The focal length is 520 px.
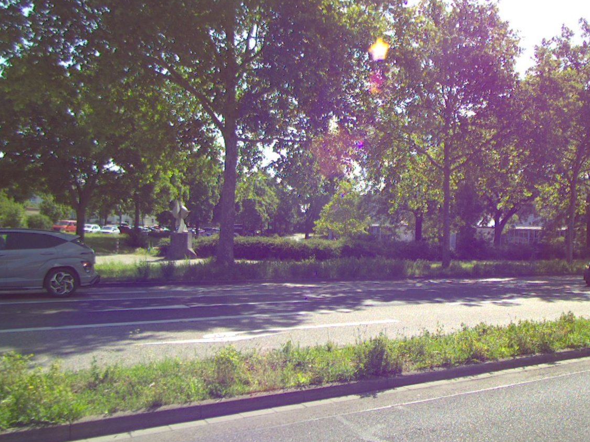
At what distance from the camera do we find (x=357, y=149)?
91.0 feet

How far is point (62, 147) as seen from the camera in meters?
30.9

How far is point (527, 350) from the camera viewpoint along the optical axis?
651cm

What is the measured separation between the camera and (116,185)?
40588mm

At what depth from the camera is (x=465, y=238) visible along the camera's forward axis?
40523 millimetres

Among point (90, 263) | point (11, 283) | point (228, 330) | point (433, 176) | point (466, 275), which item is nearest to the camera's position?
point (228, 330)

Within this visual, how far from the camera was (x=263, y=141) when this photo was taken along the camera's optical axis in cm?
2375

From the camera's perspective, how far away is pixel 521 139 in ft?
76.2

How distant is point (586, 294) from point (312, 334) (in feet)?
35.0

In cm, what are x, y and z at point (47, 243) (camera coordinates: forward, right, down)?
(1243, -578, 53)

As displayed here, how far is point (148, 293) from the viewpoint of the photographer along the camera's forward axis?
1228 centimetres

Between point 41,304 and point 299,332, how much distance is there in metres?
5.59

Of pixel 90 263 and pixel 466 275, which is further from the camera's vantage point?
pixel 466 275

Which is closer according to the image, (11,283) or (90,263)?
(11,283)

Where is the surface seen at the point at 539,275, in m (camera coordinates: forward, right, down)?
(22.47, 10.95, 2.36)

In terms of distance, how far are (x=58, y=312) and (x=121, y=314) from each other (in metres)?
1.15

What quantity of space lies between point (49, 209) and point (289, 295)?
6343 cm

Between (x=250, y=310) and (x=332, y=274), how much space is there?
968cm

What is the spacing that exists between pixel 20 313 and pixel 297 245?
2192 centimetres

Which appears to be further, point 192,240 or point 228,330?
point 192,240

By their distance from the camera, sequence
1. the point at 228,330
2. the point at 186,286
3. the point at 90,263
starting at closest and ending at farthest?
the point at 228,330, the point at 90,263, the point at 186,286

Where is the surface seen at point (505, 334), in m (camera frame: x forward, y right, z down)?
(6.86, 2.87, 1.49)

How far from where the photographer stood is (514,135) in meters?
25.4
